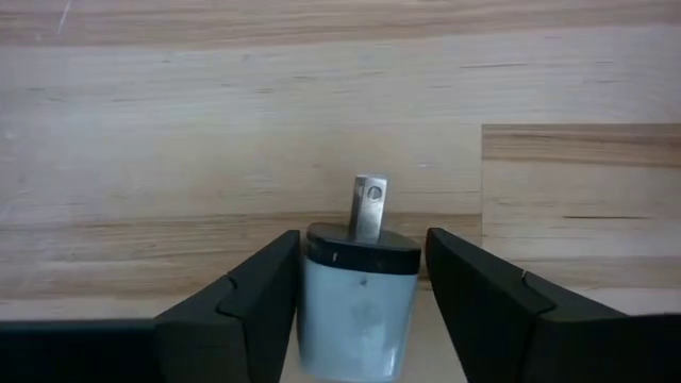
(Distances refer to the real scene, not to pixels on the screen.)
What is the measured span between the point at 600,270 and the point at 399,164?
76 mm

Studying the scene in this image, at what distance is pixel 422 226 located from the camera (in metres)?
0.113

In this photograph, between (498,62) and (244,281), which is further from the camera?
(498,62)

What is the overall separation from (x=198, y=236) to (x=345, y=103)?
0.211 feet

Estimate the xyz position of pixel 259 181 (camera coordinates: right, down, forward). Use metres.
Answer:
(-0.026, -0.003, 0.112)

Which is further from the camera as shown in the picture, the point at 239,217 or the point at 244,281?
the point at 239,217

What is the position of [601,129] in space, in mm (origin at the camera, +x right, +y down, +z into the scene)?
(87, -21, 113)

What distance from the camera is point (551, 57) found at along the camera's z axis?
113 millimetres

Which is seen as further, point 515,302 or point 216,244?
point 216,244

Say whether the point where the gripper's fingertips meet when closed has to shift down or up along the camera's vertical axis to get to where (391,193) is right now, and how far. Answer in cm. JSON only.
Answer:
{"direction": "up", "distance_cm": 1.8}

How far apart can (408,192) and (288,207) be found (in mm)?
39

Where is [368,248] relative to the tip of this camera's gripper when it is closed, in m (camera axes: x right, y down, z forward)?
(-0.004, -0.005, -0.027)

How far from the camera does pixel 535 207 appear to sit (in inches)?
4.48

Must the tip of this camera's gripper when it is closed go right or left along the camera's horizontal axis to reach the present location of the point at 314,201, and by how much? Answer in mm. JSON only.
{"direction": "left", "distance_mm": 19}

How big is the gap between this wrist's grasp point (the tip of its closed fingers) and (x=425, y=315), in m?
0.029

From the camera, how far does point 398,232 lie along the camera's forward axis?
11.2 centimetres

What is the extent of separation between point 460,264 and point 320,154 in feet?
0.179

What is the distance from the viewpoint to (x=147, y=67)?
11.0 cm

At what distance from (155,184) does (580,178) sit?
0.139 m

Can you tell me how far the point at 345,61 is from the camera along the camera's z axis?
112 millimetres

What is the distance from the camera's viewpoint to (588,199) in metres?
0.114

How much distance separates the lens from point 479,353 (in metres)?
0.075

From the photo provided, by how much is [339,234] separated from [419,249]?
0.069 feet

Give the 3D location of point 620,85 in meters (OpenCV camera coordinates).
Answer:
(0.093, -0.035, 0.113)

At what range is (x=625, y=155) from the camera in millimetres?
114
